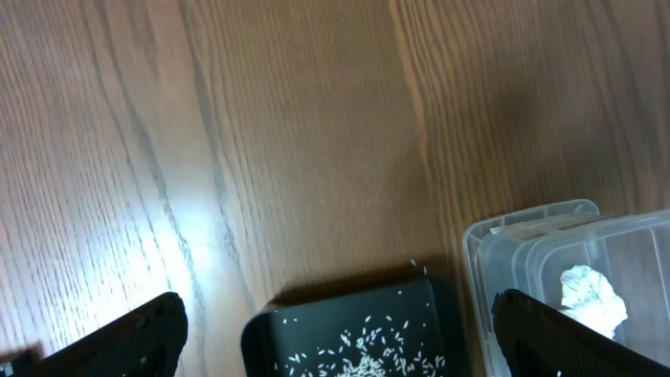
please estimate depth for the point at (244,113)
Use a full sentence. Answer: The estimated depth of the point at (244,113) from the camera is 0.317 m.
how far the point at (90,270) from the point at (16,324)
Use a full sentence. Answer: The real-world distance between the point at (90,270) and the point at (16,324) is approximately 0.079 m.
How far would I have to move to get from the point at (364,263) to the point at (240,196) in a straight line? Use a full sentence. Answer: Going straight from the point at (364,263) to the point at (240,196) covers 0.134 m.
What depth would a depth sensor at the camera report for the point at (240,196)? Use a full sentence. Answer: The image puts the point at (240,196) at a depth of 0.318 m.
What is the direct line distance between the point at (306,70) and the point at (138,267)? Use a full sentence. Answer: The vector from the point at (306,70) to the point at (138,267) has a length of 0.240 m.
